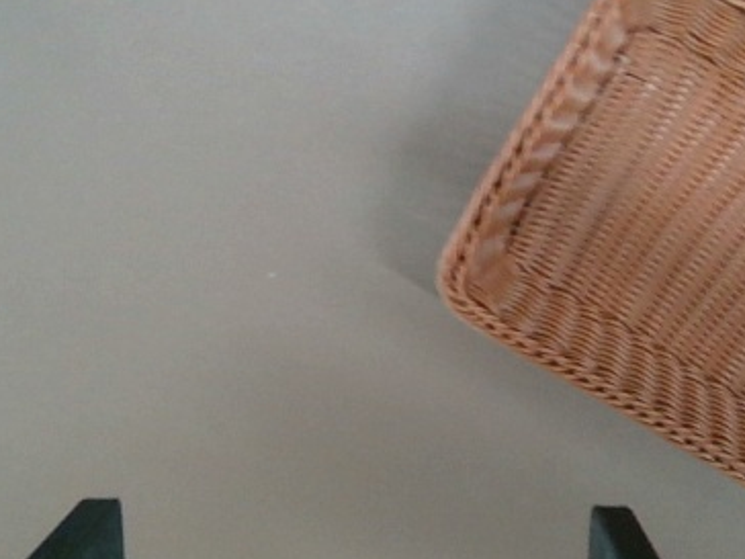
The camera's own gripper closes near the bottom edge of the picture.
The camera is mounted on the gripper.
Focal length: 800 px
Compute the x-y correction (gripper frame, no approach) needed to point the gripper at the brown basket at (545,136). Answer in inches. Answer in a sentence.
To line the gripper up with the brown basket at (545,136) in its own frame, it should move 3.5 inches right and 4.0 inches up.
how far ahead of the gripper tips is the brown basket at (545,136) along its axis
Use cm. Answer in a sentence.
Measured along the approach axis, the fingertips are short of the brown basket at (545,136) by 30.9 centimeters.
